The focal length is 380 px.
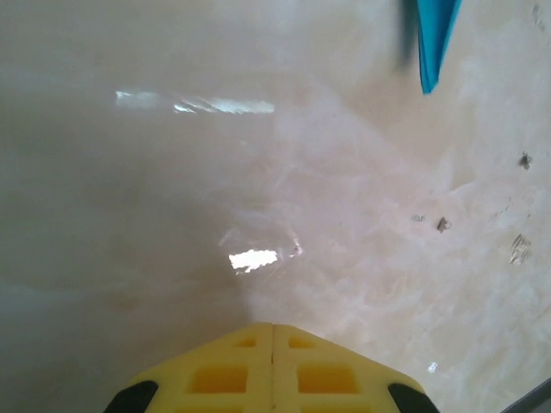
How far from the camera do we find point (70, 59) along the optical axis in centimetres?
6.4

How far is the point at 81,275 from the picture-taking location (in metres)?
0.075

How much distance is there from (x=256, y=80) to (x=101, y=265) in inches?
2.04

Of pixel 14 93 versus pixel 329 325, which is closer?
pixel 14 93

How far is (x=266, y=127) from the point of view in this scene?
88 mm

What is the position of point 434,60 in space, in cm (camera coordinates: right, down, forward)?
(4.4, -4.1, 10.4)

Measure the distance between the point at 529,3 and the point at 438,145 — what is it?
2.48 inches

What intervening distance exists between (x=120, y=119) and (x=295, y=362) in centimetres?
5.7

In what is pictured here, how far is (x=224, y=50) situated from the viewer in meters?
0.079

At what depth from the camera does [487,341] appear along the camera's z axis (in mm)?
180

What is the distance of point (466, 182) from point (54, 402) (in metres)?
0.141

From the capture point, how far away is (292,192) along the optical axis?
97 millimetres

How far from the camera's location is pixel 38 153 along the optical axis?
2.57 inches

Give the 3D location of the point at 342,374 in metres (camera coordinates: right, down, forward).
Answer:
(0.013, 0.032, 0.071)

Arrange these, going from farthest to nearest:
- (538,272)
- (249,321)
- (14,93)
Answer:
(538,272) > (249,321) > (14,93)

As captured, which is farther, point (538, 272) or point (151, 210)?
point (538, 272)

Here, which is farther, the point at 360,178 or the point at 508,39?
the point at 508,39

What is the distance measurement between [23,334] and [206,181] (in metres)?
0.047

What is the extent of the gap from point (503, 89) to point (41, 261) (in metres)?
0.153

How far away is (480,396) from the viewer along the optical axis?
191 mm

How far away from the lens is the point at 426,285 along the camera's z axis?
0.139 metres

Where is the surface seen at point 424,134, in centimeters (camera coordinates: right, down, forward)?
(4.7, -2.3, 11.8)

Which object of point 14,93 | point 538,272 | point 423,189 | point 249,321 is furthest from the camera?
point 538,272
